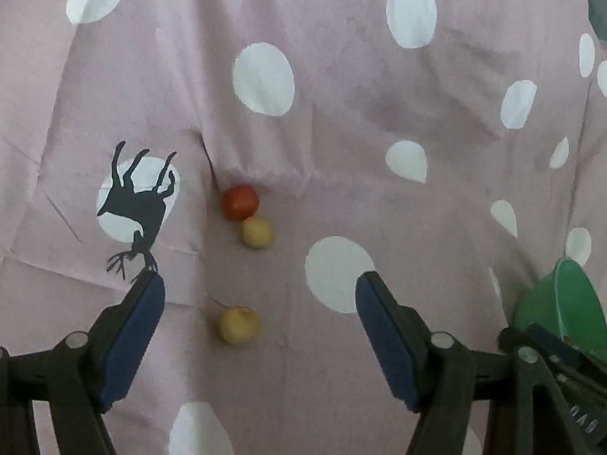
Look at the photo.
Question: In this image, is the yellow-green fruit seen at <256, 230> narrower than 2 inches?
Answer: Yep

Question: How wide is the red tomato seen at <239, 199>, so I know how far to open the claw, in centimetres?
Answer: 2.9 centimetres

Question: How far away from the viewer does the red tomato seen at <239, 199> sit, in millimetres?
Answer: 247 millimetres

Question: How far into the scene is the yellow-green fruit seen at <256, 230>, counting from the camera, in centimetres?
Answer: 23.5 centimetres

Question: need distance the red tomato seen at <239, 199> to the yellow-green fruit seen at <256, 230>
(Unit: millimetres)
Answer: 29 millimetres

